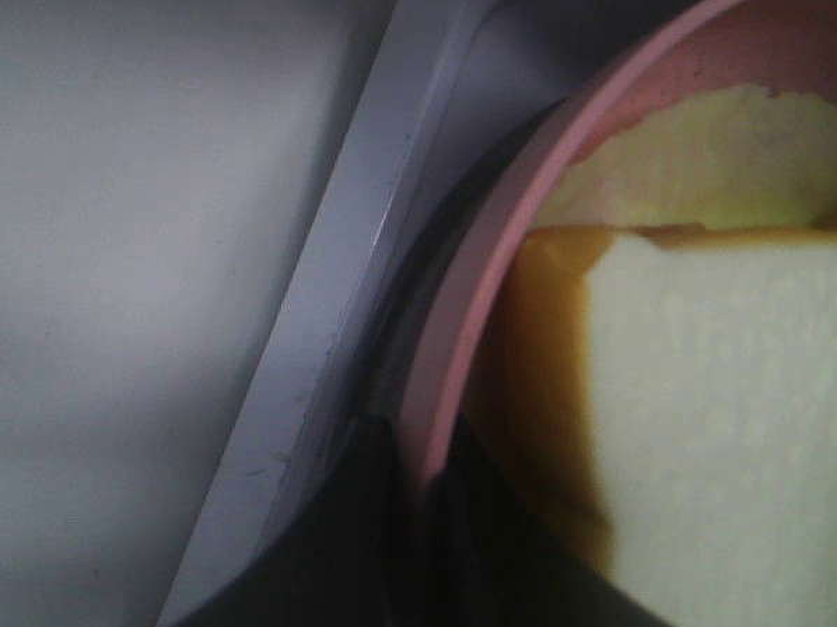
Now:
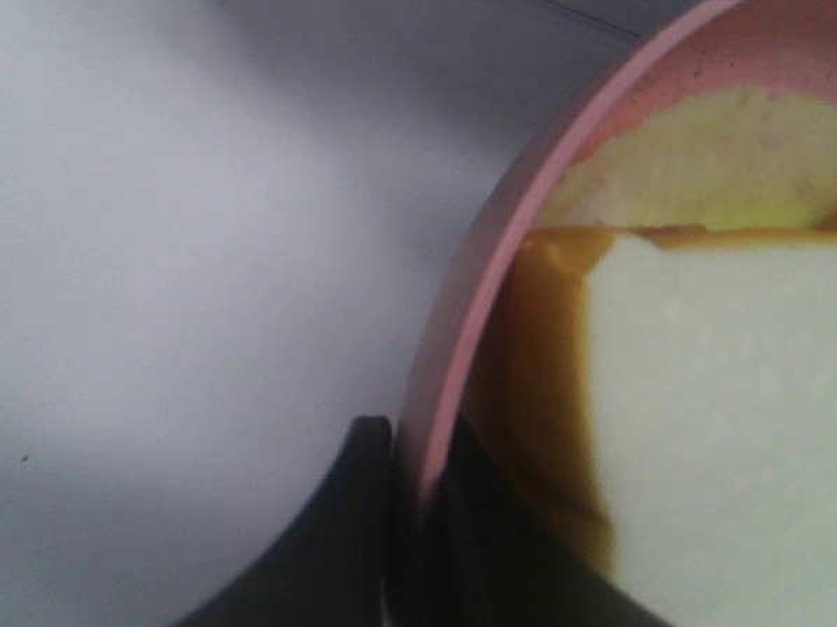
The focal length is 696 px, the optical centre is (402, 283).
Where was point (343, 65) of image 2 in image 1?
out of view
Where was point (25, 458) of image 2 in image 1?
out of view
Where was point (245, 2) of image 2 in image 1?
out of view
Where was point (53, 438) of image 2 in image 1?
out of view
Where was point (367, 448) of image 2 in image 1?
on the gripper
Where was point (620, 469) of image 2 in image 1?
moved
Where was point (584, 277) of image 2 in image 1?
moved
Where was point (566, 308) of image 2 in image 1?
moved
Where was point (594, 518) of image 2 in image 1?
moved
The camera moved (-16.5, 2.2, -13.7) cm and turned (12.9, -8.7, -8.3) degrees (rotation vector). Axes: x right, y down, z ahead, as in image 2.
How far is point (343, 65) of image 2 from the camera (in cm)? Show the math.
Match in image 1: out of view, so can't triangulate
Estimated depth ≈ 25.1 cm
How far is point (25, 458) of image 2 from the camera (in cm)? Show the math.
Match in image 1: out of view, so can't triangulate
Estimated depth ≈ 20.5 cm
